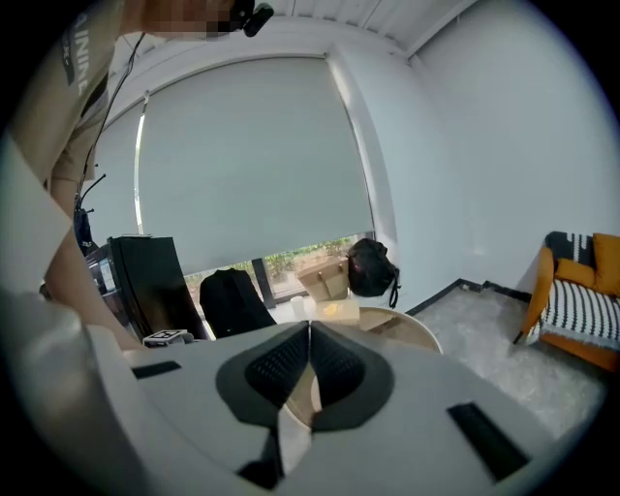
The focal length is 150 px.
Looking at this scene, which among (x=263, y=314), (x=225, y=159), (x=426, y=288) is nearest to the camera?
(x=263, y=314)

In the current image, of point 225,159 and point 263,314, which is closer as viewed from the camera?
point 263,314

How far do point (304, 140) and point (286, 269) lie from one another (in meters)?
1.03

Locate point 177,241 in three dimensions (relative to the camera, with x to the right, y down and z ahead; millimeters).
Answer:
(-895, -40, 774)

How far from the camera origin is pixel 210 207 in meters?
0.81

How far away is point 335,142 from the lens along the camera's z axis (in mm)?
927

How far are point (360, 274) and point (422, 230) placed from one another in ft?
2.07

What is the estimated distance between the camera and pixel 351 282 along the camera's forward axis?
2.933 ft

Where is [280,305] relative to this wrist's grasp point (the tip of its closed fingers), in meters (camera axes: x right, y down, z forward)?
(-0.226, 0.377, 0.923)

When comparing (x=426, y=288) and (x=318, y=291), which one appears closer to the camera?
(x=318, y=291)

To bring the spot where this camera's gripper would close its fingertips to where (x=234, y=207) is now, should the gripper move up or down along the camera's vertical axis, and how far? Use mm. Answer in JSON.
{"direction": "up", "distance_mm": 304}

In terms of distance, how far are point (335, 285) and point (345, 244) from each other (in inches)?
23.06

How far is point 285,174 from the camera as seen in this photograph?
0.88 m

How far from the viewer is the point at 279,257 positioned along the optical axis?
1.23 metres

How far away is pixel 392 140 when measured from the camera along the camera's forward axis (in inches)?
31.50

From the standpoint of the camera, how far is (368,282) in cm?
80.6

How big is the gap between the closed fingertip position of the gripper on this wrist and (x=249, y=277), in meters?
0.72

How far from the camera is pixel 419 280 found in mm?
1009

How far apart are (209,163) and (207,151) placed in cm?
9.2

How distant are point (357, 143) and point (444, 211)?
92.7 cm

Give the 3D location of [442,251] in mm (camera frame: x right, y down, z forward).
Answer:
(1150, 33, 1041)

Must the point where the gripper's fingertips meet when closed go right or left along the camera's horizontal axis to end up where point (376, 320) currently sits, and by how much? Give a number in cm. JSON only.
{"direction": "right", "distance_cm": 32.4}

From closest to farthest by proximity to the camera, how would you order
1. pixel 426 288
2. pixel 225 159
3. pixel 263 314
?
pixel 263 314, pixel 225 159, pixel 426 288

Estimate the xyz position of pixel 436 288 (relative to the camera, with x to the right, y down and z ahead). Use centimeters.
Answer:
(116.0, 37.8, 109.7)

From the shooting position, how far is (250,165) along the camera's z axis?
0.83 metres

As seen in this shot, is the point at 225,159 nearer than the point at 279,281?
Yes

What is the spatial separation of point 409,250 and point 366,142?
834mm
